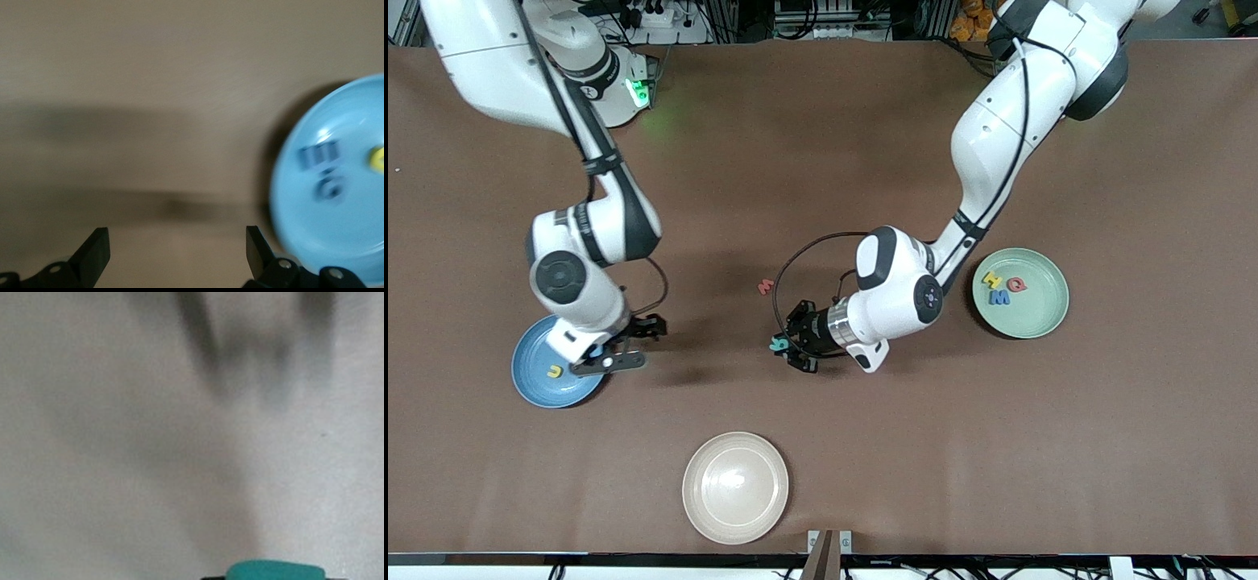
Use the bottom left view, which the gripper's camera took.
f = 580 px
(1) Please report the distance between the lens and point (266,437).
Solution: 21.0 centimetres
(2) Please report the distance between the lens and point (209,540).
Solution: 28.3 centimetres
(3) Please report the distance between the lens and point (9,479).
Solution: 25.9 centimetres
(4) Please report the distance between the lens and point (12,351).
Solution: 19.3 centimetres
(5) Please report the distance between the lens and point (59,336).
Solution: 18.5 centimetres
